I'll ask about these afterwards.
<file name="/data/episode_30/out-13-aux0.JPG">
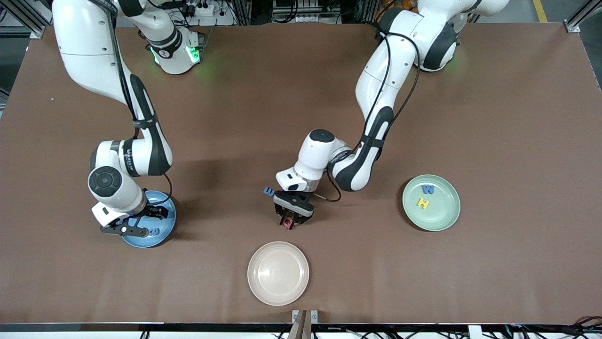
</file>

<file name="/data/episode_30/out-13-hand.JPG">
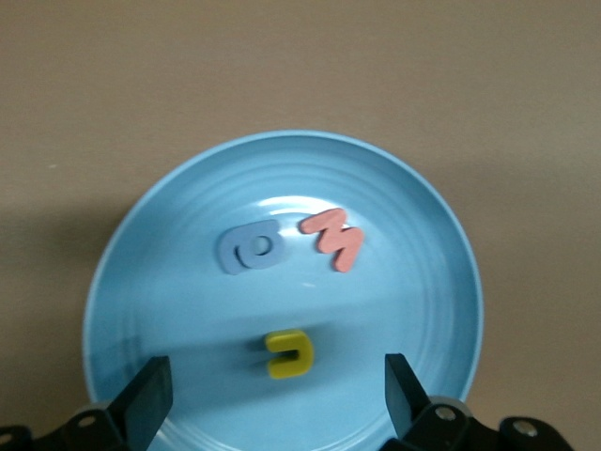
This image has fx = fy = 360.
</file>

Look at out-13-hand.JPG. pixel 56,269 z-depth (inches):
6.9
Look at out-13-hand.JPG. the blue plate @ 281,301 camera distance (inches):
7.6
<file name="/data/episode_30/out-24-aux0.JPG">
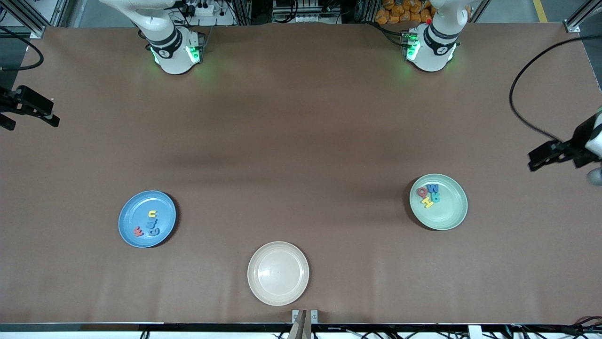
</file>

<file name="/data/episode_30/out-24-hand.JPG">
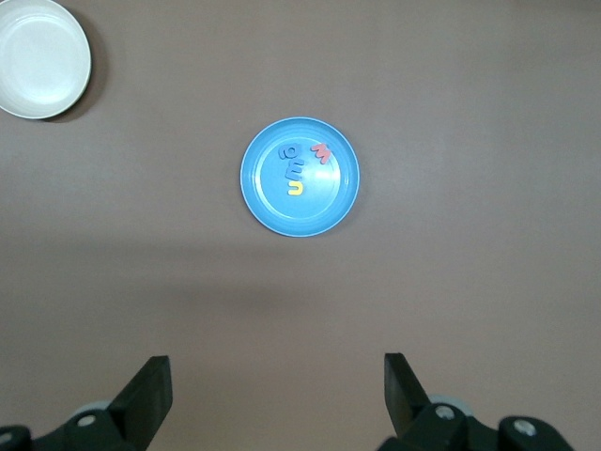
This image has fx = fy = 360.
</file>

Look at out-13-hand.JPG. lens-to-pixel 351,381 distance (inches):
8.0
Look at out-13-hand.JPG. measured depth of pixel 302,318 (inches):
7.7
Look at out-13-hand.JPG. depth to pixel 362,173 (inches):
7.5
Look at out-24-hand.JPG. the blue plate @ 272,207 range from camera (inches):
24.5
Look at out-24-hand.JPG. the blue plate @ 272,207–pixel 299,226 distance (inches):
2.2
